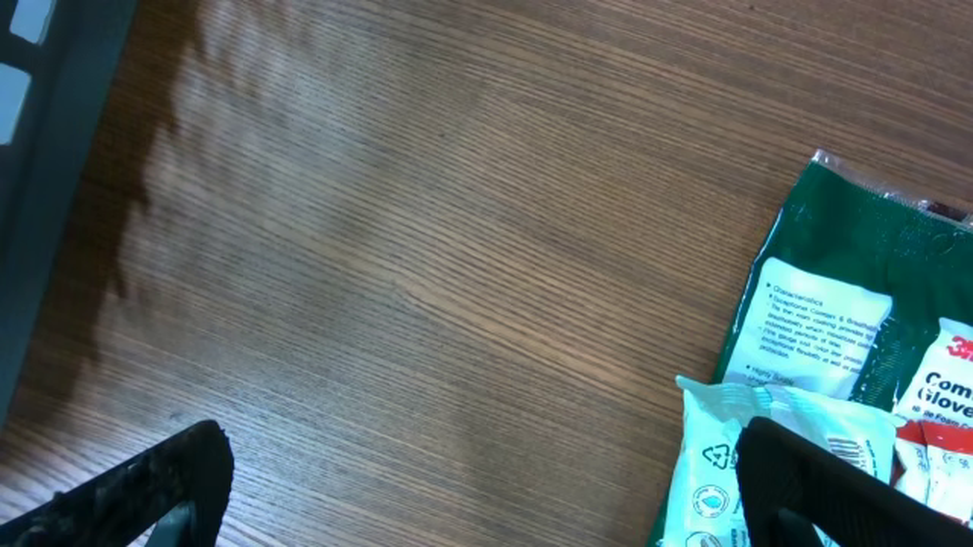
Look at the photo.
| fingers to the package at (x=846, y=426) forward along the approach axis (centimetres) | 7 |
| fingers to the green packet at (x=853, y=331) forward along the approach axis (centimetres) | 10 |
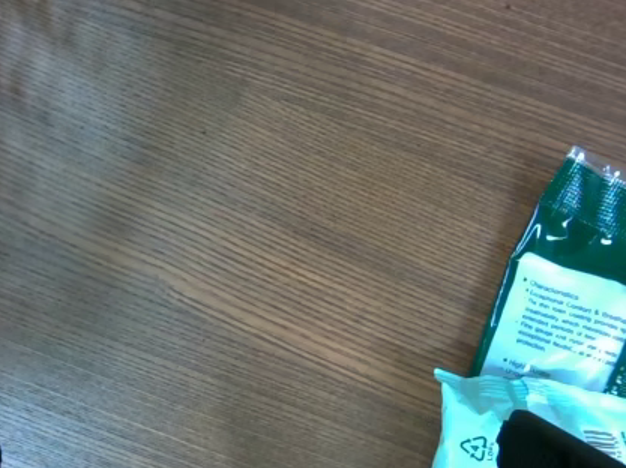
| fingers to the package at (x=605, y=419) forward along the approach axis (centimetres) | 7 |
